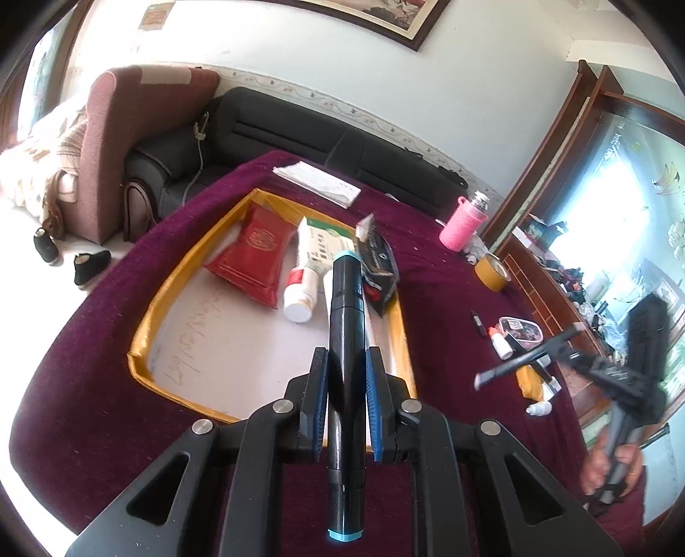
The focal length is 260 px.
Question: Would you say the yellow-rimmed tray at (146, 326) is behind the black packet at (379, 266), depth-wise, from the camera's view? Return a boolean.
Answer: False

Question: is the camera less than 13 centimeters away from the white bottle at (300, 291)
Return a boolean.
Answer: False

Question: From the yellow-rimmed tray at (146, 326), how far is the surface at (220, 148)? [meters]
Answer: Estimated: 1.471 meters.

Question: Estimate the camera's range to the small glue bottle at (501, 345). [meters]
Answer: Roughly 0.407 meters.

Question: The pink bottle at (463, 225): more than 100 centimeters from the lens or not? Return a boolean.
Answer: False

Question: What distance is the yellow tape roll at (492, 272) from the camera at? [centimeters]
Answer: Close to 62.1 centimeters.

